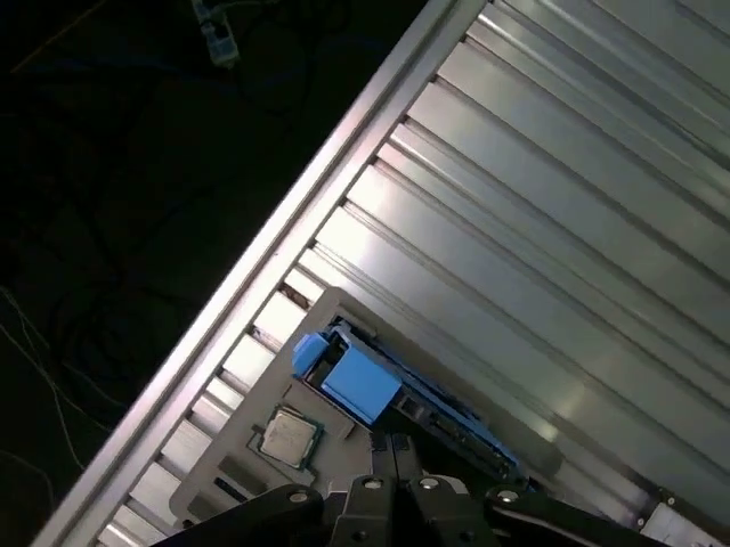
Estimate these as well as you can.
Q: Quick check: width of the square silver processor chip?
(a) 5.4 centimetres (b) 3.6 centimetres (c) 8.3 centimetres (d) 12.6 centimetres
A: b
